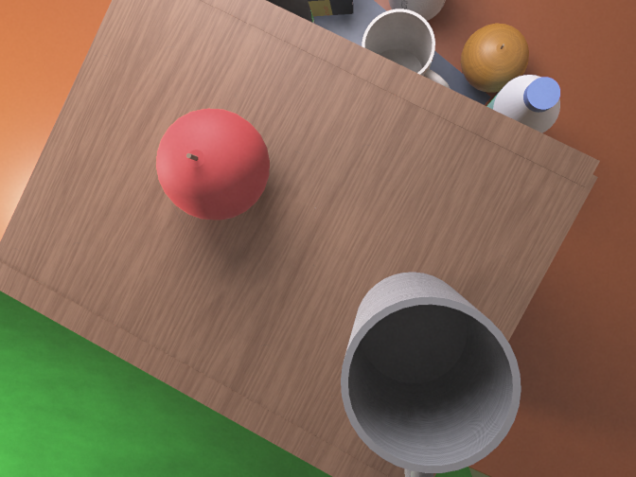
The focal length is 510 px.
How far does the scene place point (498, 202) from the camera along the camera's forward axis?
30.2 centimetres

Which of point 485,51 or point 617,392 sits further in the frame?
point 617,392

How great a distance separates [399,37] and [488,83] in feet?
0.389

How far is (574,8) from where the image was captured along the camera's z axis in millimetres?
618

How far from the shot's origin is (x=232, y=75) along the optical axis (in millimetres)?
321

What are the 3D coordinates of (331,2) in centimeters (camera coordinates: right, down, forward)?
(1.7, -28.6, 61.6)

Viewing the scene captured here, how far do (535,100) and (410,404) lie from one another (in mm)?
333

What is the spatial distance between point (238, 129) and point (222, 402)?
0.566ft

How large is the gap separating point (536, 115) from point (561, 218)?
0.232 m

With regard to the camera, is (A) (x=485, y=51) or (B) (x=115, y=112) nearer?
(B) (x=115, y=112)

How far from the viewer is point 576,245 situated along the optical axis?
2.045ft

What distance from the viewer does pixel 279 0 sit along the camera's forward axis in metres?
0.438

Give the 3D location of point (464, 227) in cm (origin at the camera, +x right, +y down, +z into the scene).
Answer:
(8.8, -0.7, 30.5)

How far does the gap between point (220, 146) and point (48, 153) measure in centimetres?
14.5

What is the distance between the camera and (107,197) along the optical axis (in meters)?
0.333

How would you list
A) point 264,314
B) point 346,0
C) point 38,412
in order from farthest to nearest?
point 38,412
point 346,0
point 264,314

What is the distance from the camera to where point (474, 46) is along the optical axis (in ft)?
1.883

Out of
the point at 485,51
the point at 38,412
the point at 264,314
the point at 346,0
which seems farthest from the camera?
the point at 38,412

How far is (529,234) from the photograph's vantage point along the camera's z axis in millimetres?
300

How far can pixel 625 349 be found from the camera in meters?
0.619

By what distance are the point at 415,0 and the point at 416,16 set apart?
0.059 meters

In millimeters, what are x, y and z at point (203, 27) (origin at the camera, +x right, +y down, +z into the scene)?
(-72, -133, 322)
